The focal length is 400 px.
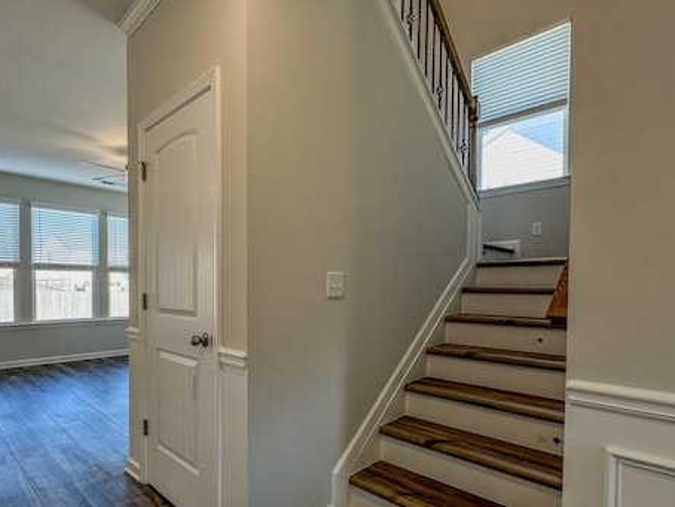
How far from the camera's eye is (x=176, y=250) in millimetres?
1951

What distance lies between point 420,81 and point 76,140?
364 centimetres

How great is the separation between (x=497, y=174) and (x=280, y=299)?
3340mm

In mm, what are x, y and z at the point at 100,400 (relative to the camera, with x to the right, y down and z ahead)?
(-2394, 1487, 3672)

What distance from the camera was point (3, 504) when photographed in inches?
72.1

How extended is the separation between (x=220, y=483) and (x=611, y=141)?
1831 mm

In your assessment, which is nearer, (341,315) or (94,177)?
(341,315)

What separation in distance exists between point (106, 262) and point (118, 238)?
44 cm

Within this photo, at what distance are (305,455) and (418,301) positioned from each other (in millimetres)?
1169

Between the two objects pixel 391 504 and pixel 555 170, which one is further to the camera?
pixel 555 170

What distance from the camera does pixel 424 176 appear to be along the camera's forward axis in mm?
2623

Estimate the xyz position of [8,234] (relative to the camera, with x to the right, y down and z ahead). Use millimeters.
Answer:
(-4496, -253, 5083)

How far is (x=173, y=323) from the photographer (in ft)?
6.38

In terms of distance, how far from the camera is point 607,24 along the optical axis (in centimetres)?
121

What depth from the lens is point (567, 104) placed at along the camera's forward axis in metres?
3.86

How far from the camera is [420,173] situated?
8.47 feet

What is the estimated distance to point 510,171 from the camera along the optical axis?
4.19 m

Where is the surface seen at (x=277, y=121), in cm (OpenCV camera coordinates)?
(-26, -53, 168)

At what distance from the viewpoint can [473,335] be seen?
100 inches

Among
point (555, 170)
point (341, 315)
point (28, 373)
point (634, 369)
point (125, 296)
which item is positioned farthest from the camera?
point (125, 296)

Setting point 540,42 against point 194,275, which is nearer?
point 194,275

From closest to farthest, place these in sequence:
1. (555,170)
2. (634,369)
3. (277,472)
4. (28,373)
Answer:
(634,369) → (277,472) → (555,170) → (28,373)

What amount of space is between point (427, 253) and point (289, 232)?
1193mm
